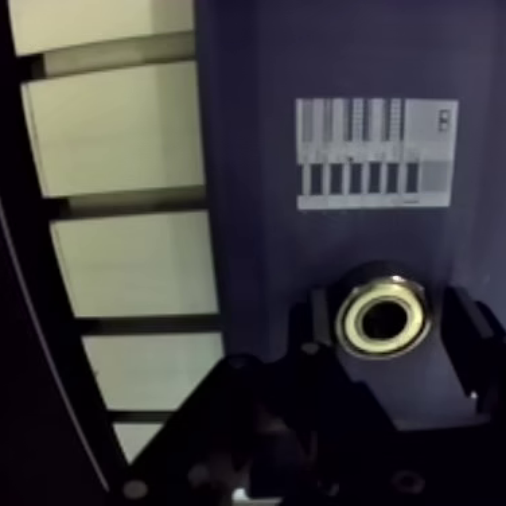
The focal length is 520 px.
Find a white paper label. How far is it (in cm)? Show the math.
Pixel: (377, 152)
Endpoints: (296, 153), (454, 153)
Size in the image = 454 − 296 = 158 px
Physical size ≈ 5.0 cm
Distance = focal length × physical size ÷ size in the image = 520 × 5.0 ÷ 158 = 16.5 cm
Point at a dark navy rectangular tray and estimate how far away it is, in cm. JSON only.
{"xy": [268, 162], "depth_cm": 15.4}
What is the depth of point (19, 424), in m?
0.203
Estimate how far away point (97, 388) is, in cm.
20.5
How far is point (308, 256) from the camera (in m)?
0.171
